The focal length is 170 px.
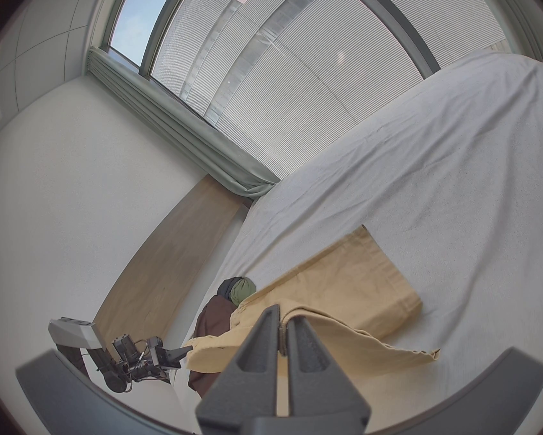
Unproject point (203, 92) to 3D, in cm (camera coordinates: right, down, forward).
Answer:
(-54.3, -97.8, 108.2)

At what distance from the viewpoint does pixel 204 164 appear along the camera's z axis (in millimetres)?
1280

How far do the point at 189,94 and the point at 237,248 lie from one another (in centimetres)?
130.2

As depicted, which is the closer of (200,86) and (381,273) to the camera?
(381,273)

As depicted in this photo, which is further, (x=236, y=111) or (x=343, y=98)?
(x=236, y=111)

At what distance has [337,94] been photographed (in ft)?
2.762

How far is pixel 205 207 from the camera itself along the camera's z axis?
1228 mm

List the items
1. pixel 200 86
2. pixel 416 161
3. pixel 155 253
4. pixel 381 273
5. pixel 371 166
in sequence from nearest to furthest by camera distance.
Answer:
pixel 381 273
pixel 416 161
pixel 371 166
pixel 155 253
pixel 200 86

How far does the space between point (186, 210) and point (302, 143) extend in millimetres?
965

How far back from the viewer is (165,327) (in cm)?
73.5

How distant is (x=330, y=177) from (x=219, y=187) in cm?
99.7

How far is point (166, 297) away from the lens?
0.816 meters

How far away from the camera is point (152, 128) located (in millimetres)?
1201

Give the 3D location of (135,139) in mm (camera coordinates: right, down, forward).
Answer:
(-1146, -646, 1096)

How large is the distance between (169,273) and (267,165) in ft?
3.553

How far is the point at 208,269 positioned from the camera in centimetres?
108.0

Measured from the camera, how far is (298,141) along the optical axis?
1146mm

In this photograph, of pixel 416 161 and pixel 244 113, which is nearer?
pixel 416 161

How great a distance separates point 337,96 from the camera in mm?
852

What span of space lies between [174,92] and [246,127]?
0.763 m

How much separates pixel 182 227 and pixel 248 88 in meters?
1.061

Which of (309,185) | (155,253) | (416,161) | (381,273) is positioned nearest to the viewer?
(381,273)

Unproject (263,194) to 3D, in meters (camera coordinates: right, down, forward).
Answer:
(-0.062, -0.185, 1.358)
